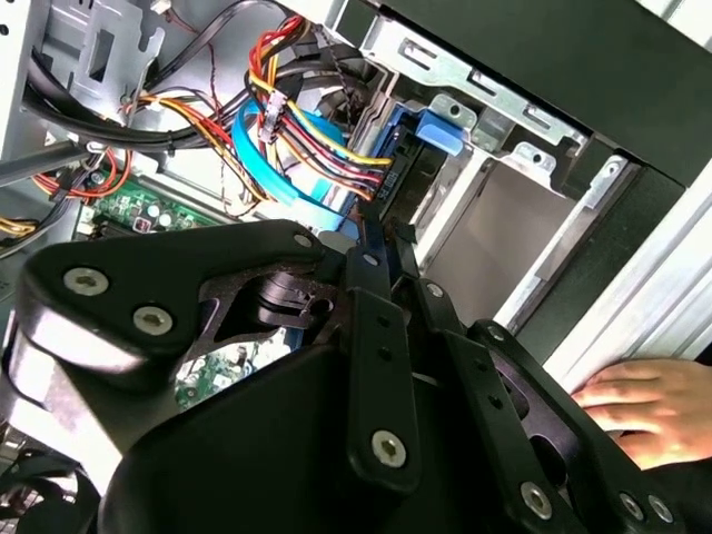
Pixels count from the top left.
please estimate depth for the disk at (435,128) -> approximately 15.5 centimeters
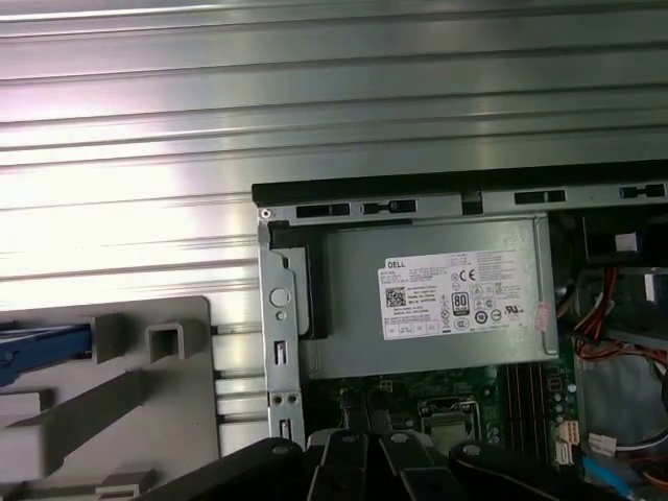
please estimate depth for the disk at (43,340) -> approximately 27.3 centimeters
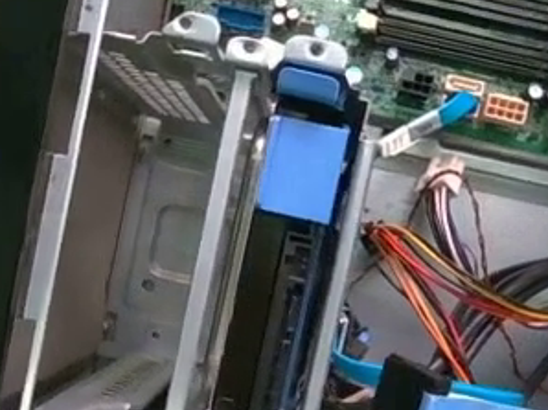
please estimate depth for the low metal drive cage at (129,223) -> approximately 36.8 centimeters
